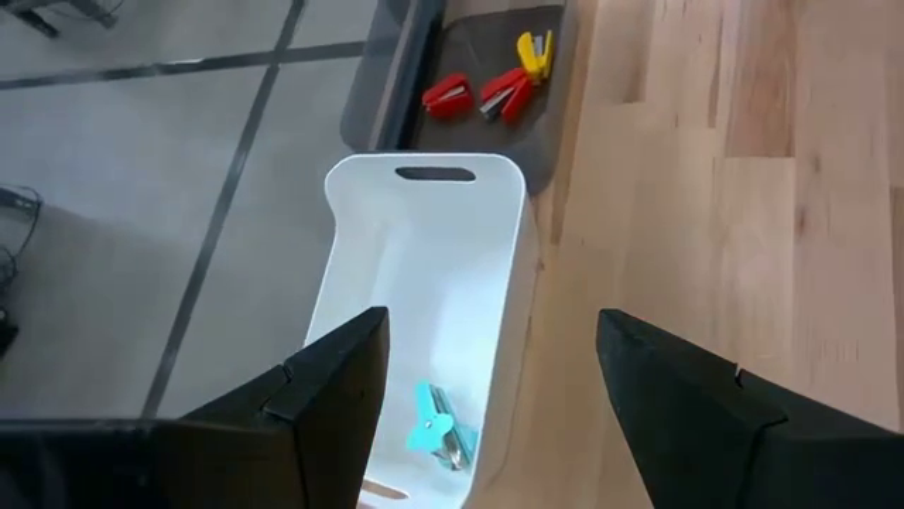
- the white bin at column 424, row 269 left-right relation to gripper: left
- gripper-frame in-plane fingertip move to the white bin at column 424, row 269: 3.4cm to the left, 7.0cm down
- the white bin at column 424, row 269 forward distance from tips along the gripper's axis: 22.4cm
